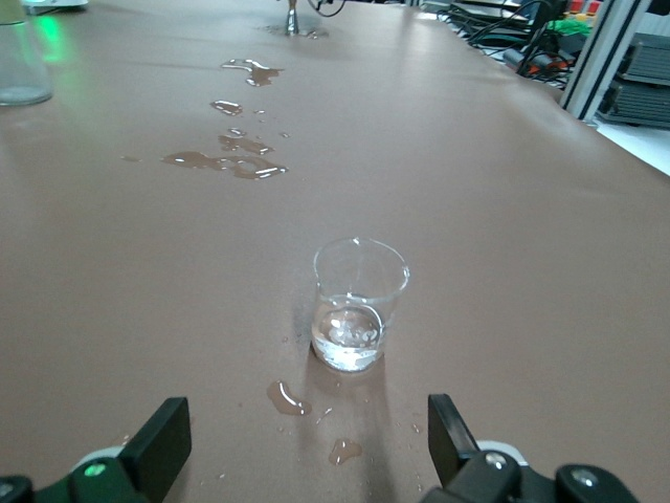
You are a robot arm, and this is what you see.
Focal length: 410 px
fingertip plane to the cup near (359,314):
10.4 centimetres
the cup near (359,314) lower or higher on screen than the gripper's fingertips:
higher
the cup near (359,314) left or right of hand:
right
